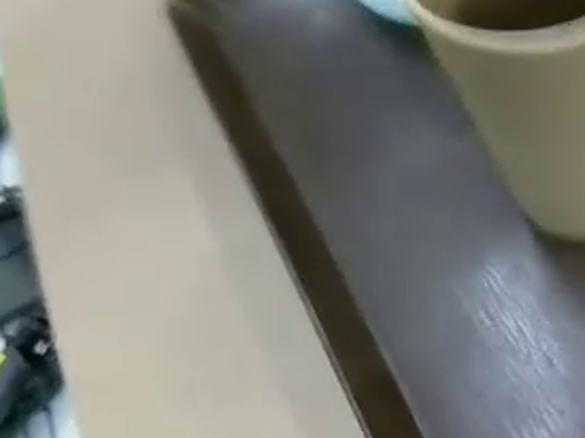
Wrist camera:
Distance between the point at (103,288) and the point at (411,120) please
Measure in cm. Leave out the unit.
20.6
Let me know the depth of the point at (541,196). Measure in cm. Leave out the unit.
30.3
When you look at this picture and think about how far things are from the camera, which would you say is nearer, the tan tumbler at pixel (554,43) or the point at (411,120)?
tan tumbler at pixel (554,43)
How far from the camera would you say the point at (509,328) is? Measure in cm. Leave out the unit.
33.5
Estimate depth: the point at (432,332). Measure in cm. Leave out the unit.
35.0
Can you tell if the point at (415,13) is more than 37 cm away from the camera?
no
